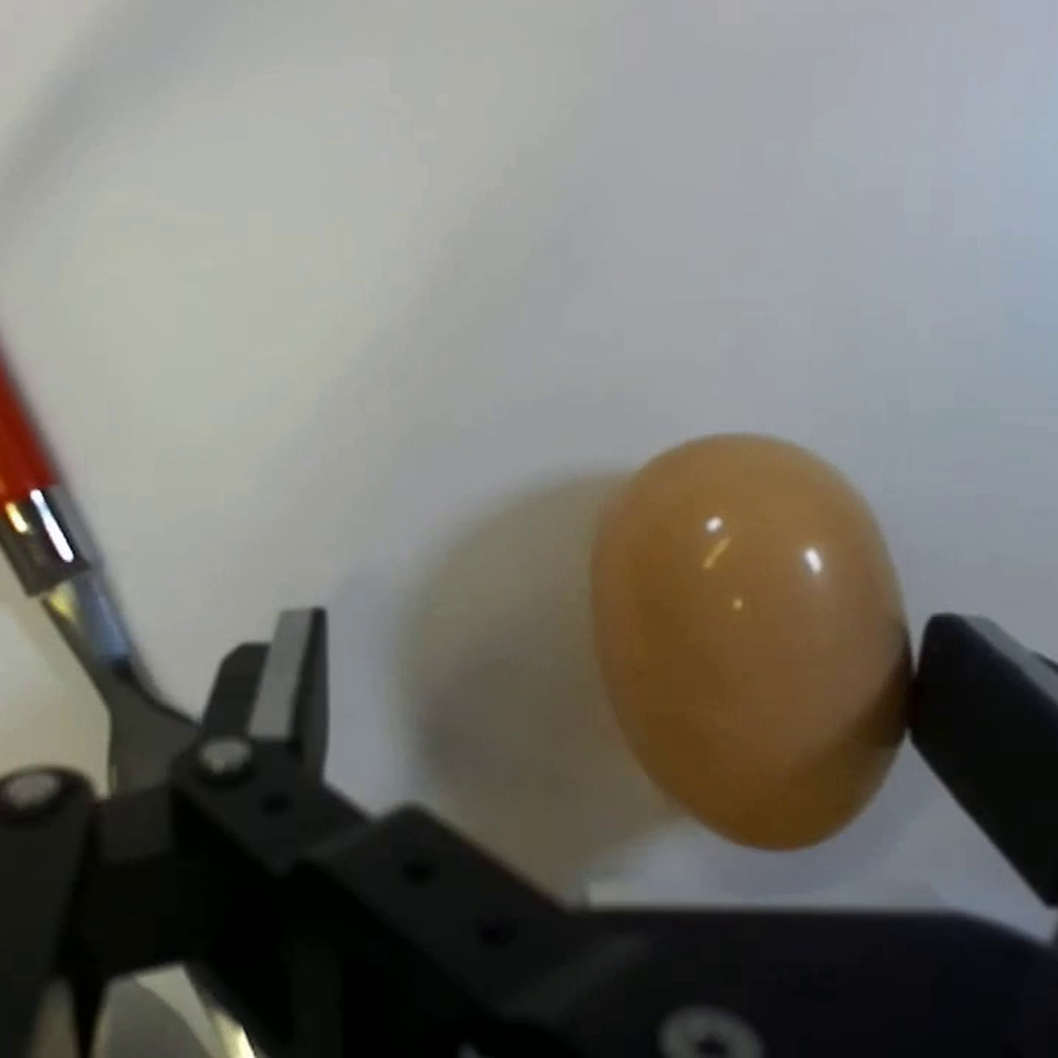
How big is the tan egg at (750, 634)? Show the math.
Actual size ≈ 6.1 cm
Endpoints: (707, 438), (798, 847)
Apparent size = √((798 - 707)² + (847 - 438)²) = 419 px
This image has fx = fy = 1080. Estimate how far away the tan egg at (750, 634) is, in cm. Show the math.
Distance = focal length × actual size / apparent size = 1080 × 6.1 / 419 = 15.7 cm
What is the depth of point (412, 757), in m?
0.191
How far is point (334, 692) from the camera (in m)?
0.190
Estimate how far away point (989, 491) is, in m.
0.183
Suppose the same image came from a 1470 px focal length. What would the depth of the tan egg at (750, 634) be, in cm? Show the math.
Distance = focal length × actual size / apparent size = 1470 × 6.1 / 419 = 21.4 cm
